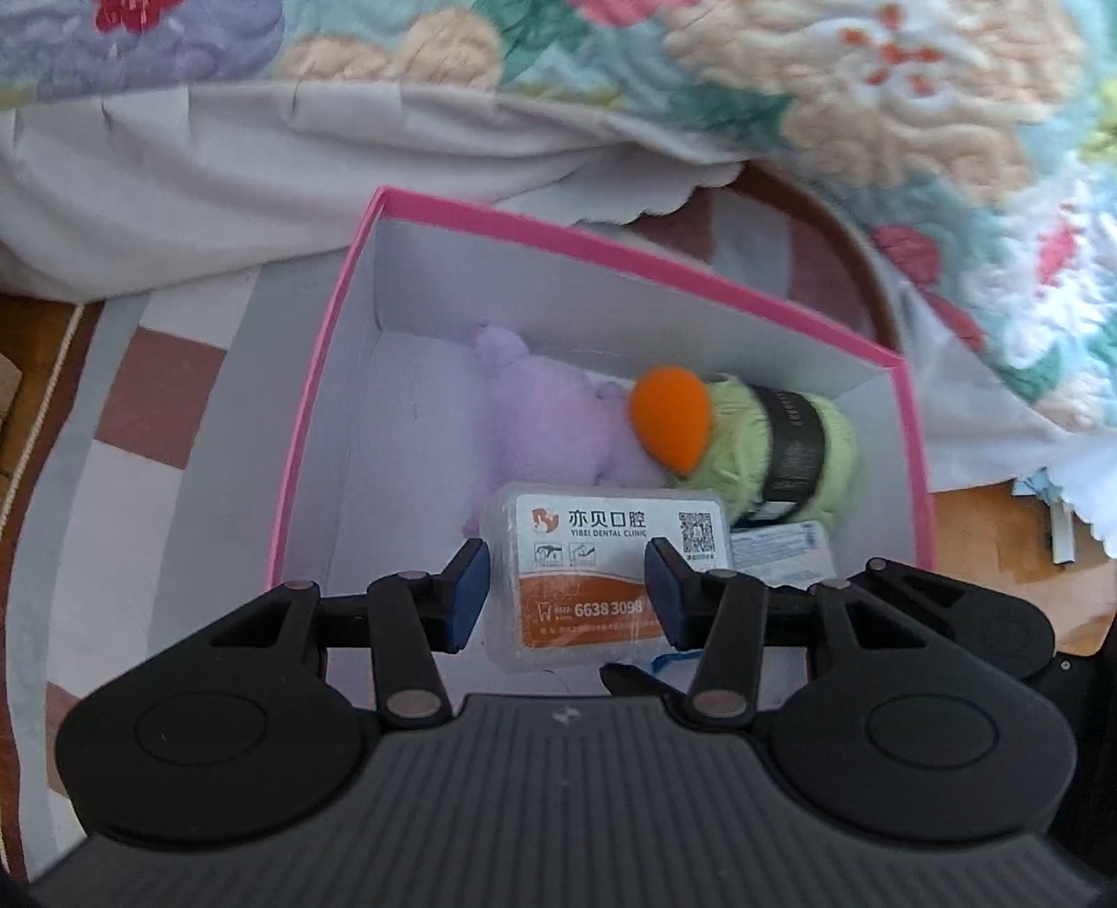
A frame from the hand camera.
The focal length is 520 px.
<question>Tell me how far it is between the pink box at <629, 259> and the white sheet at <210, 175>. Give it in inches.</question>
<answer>approx. 7.9 in</answer>
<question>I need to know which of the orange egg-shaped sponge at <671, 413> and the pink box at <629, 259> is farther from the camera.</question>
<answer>the orange egg-shaped sponge</answer>
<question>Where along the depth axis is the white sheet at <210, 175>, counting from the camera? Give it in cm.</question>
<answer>approx. 18.3 cm</answer>
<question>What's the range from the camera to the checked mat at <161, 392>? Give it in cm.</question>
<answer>approx. 21.5 cm</answer>
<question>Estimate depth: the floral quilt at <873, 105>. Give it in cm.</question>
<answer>approx. 14.8 cm</answer>
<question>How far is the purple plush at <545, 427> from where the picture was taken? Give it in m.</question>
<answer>approx. 0.241 m</answer>
